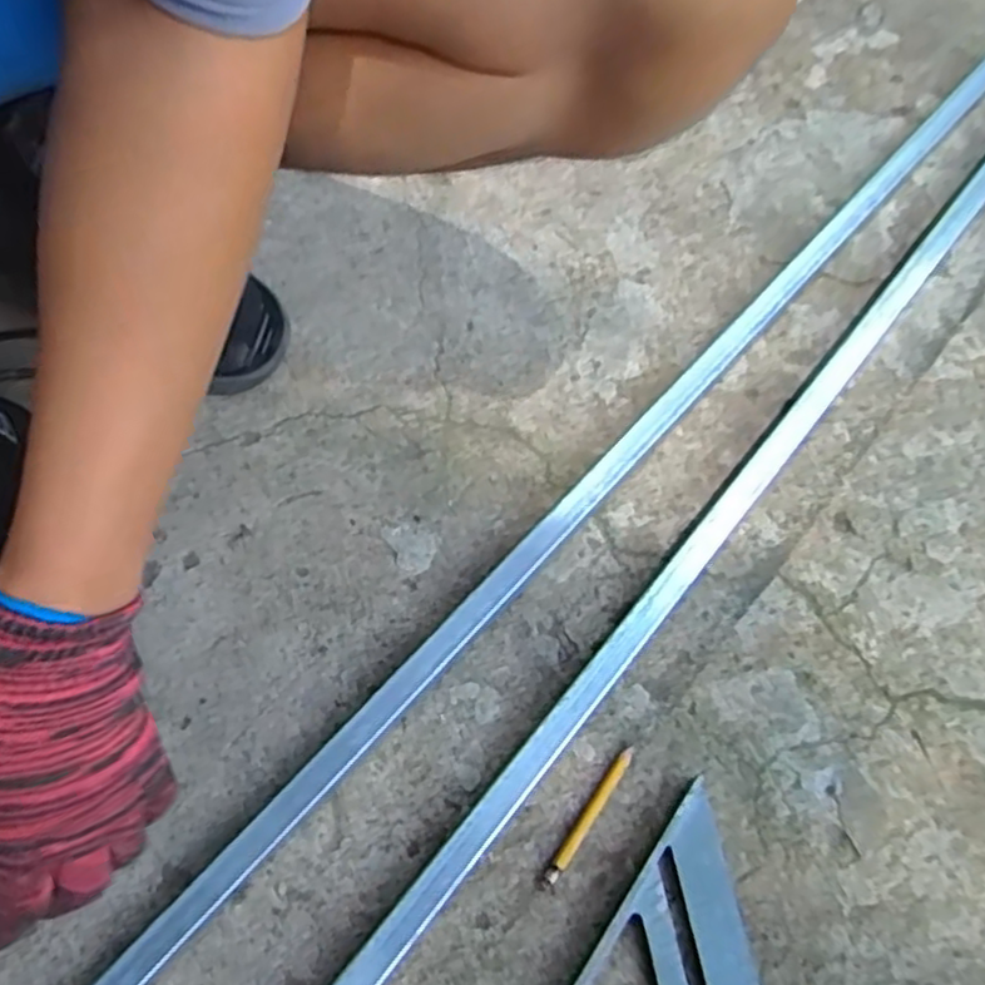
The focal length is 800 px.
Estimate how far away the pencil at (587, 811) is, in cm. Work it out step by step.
Edges: (631, 747), (544, 887)
Real span across the view ~ 9.8 cm
Span in the image = sqrt((631 - 544)**2 + (887 - 747)**2) = 165 px
Distance = focal length * real span / span in the image = 800 * 9.8 / 165 = 47.5 cm
